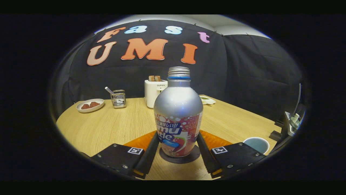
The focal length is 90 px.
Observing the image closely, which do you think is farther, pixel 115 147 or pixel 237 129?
pixel 237 129

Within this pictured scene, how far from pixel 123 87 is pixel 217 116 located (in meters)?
0.599

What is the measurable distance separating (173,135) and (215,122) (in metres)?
0.255

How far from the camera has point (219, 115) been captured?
1.154 feet

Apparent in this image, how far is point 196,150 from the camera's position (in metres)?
0.158

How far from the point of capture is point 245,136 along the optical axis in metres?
0.202

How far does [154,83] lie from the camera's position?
35.1cm

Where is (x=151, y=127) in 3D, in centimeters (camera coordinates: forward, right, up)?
(25.4, -7.1, -9.1)

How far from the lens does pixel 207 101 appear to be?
0.512 meters

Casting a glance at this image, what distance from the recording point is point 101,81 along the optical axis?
0.456 meters

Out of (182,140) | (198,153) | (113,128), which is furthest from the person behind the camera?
(113,128)

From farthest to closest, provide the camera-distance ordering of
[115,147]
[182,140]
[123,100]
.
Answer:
[123,100]
[182,140]
[115,147]

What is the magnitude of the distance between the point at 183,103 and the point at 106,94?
646 mm

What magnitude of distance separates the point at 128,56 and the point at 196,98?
23.15 inches

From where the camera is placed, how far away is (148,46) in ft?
1.571

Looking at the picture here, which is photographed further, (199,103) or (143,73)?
(143,73)

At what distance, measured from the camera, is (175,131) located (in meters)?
0.102

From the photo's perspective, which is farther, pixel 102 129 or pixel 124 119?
pixel 124 119

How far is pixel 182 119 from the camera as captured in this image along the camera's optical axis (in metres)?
0.096

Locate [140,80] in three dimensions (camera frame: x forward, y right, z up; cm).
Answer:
(56.1, -23.3, 16.1)

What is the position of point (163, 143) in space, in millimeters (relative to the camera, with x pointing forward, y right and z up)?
(118, -17, -72)

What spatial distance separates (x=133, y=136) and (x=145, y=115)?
13.2cm

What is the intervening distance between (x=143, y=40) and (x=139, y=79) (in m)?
0.340
